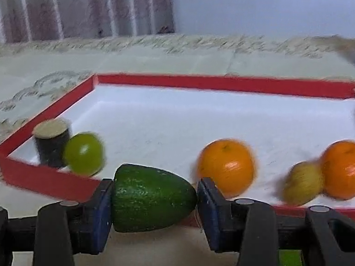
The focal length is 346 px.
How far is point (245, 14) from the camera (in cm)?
119.3
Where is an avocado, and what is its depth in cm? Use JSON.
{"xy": [153, 199], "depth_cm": 12.5}
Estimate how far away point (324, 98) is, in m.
0.328
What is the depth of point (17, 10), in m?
1.036
